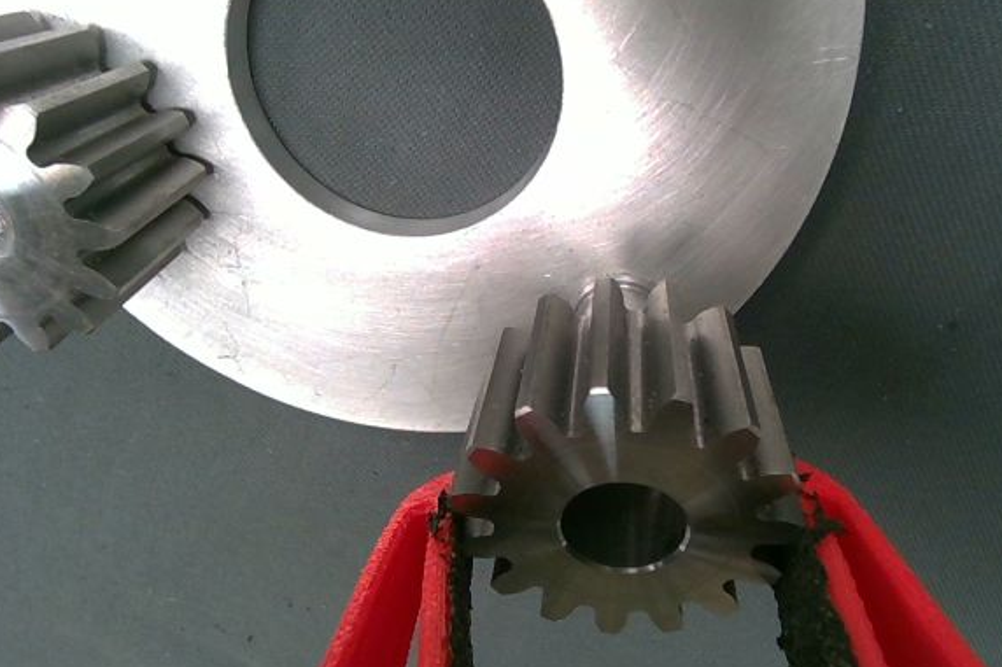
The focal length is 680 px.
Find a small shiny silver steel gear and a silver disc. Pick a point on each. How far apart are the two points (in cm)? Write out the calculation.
Small shiny silver steel gear: at (626, 475), depth ≈ 7.6 cm
Silver disc: at (708, 11), depth ≈ 9.4 cm
Offset in the image plane ≈ 6.2 cm
Depth offset = 9.4 - 7.6 = 1.8 cm
Distance = √(offset in the image plane² + depth offset²) = √(6.2² + 1.8²) = 6.5 cm
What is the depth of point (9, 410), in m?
0.145
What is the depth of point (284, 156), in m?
0.108
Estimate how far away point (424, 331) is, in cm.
12.1
